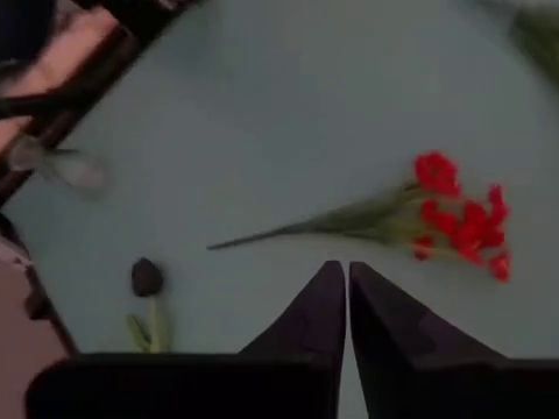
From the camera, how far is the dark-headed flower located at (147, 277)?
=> 17.9 inches
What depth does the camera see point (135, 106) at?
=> 21.9 inches
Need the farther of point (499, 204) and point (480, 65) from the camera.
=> point (480, 65)
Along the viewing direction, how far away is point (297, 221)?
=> 16.6 inches
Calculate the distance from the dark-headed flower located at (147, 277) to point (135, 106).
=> 9.9 inches
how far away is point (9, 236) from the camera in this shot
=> 22.7 inches
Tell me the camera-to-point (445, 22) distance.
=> 16.2 inches
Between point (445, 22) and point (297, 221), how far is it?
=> 11.0 inches
